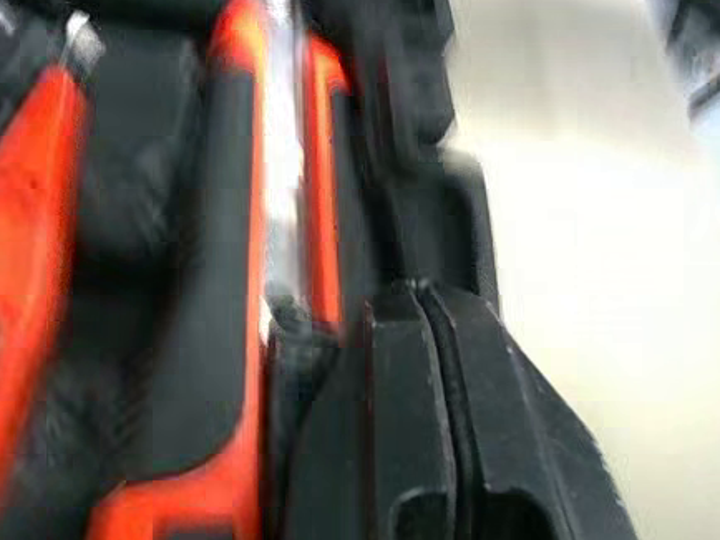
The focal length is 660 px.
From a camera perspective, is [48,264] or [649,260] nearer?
[48,264]

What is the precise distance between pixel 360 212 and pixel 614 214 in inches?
2.72

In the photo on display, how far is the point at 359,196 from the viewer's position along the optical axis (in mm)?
115

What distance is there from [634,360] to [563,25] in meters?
0.11

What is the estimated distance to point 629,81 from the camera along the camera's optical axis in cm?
18.1

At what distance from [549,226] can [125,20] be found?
0.334 ft

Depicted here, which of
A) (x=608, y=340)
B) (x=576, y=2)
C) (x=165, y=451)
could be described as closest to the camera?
(x=165, y=451)

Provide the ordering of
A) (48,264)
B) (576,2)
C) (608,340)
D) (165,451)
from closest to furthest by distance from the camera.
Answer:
(165,451) < (48,264) < (608,340) < (576,2)

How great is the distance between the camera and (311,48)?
0.13m

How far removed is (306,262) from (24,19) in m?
0.08

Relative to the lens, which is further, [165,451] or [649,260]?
[649,260]

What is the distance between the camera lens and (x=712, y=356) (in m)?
0.13

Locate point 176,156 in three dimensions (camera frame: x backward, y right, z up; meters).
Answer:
(-0.114, -0.032, 0.020)

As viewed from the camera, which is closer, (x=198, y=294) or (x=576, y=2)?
(x=198, y=294)

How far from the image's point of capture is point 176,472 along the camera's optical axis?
2.72 inches

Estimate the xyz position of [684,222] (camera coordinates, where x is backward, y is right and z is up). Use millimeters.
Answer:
(-154, 77, 11)

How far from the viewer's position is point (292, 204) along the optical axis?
11.0 centimetres

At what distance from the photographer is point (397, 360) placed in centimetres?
7.0

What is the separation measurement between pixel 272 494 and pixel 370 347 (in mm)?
19

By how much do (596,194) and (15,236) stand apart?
0.396ft

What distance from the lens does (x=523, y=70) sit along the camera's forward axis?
6.74 inches

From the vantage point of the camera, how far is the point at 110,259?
0.342ft

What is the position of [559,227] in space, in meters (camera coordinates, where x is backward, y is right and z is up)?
(-0.143, 0.044, 0.009)
